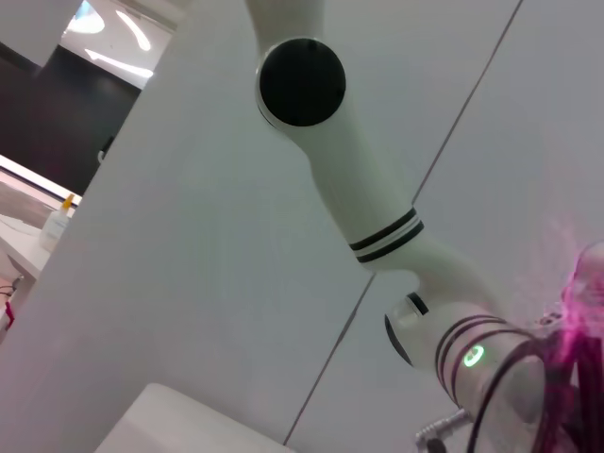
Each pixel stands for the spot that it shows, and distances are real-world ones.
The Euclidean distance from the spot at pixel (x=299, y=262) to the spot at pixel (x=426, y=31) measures 333 mm.
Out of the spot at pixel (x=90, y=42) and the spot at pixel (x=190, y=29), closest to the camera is the spot at pixel (x=190, y=29).
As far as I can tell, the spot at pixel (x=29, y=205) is 1681 mm from the camera.
